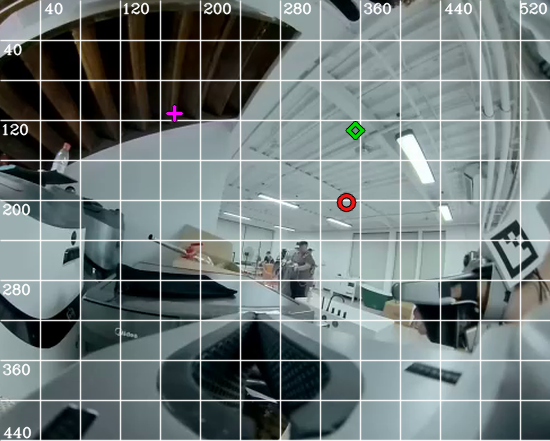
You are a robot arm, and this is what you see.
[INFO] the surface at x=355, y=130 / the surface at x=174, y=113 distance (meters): 2.05
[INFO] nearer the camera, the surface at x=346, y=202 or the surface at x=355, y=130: surface at x=355, y=130
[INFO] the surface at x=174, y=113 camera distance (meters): 1.33
